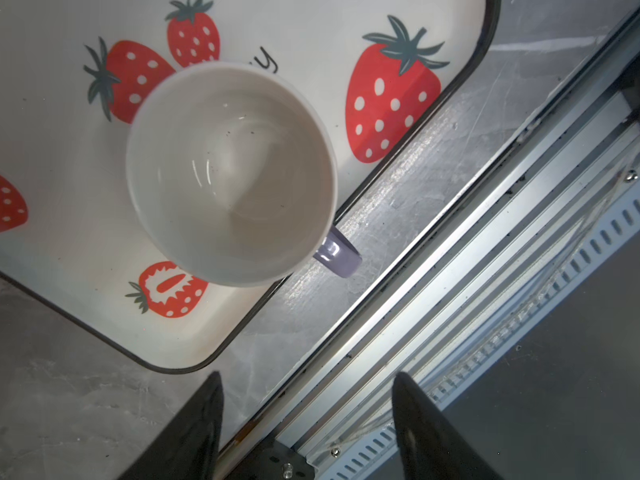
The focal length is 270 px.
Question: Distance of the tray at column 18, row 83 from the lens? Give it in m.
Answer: 0.160 m

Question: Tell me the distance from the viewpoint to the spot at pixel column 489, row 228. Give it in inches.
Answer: 9.3 in

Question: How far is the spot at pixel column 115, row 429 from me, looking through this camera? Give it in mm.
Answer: 251 mm

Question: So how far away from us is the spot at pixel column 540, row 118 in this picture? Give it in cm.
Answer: 21.6 cm

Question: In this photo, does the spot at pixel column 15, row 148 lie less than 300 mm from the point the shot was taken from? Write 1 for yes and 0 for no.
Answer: 1

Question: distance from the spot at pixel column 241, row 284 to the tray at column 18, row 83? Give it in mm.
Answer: 193 mm

